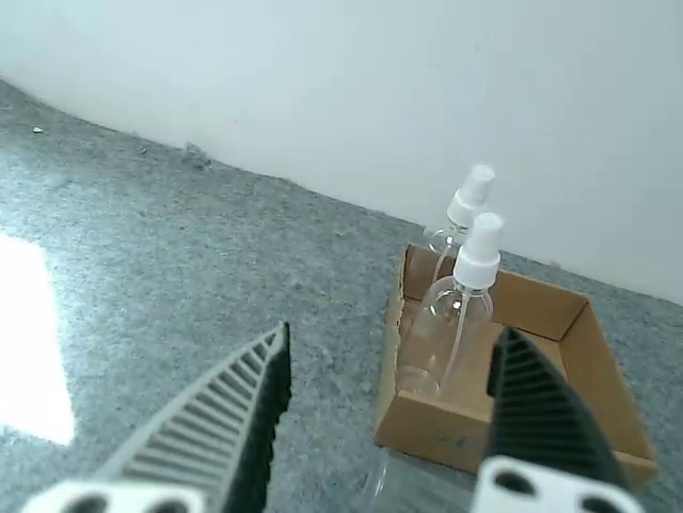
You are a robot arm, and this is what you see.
Operator: Distance of the spot at <147, 485> relative to the spot at <149, 25>?
A) 34.2 in B) 11.2 in C) 19.6 in D) 59.8 in
Robot: C
Operator: Which object, the spot at <459, 418> or the spot at <426, 347>, has more distance to the camera?
A) the spot at <426, 347> B) the spot at <459, 418>
Robot: A
Operator: What's the camera depth reading for the spot at <662, 491>?
A) 13.1 in B) 18.8 in
Robot: A
Operator: Depth estimate for the spot at <355, 389>, please.
A) 21.6 in B) 13.2 in C) 57.5 in D) 35.3 in
Robot: B
Operator: Distance of the spot at <147, 485> from the lens?
A) 2.9 in B) 1.3 in C) 6.4 in
Robot: A
Operator: Estimate how far from the lens the spot at <558, 136> is.
A) 18.1 in B) 9.1 in
Robot: A
Operator: How far off is the spot at <149, 25> from whoever took this picture?
A) 12.6 in B) 18.4 in C) 39.3 in D) 26.9 in
Robot: B
Operator: If I drew a straight line from the spot at <355, 389> to the spot at <459, 418>, how long would it be?
A) 7.0 in B) 0.8 in C) 3.3 in D) 1.6 in
Robot: C
